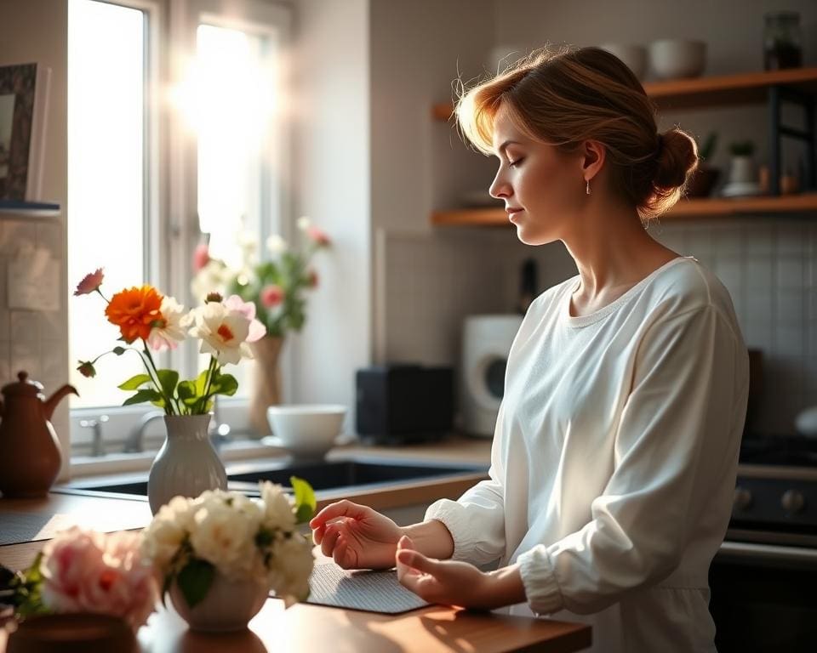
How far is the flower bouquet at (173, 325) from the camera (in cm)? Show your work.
Edge pixels: (73, 294), (266, 333)
True size ≈ 29.6 cm
Size in the image = √((266 - 73)² + (333 - 294)²) = 197 px
Focal length ≈ 1220 px
Depth = focal length · true size / size in the image = 1220 · 29.6 / 197 = 183.3 cm
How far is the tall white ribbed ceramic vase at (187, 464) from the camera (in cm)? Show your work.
Edge pixels: (167, 415), (167, 503)
True size ≈ 13.7 cm
Size in the image = 503 - 415 = 88 px
Depth = focal length · true size / size in the image = 1220 · 13.7 / 88 = 189.9 cm
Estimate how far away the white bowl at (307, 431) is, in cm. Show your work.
Edge pixels: (267, 417), (346, 417)
True size ≈ 20.4 cm
Size in the image = 346 - 267 = 79 px
Depth = focal length · true size / size in the image = 1220 · 20.4 / 79 = 315.0 cm
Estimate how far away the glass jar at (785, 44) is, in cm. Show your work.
Edge pixels: (782, 11), (782, 69)
True size ≈ 15.5 cm
Size in the image = 69 - 11 = 58 px
Depth = focal length · true size / size in the image = 1220 · 15.5 / 58 = 326.0 cm
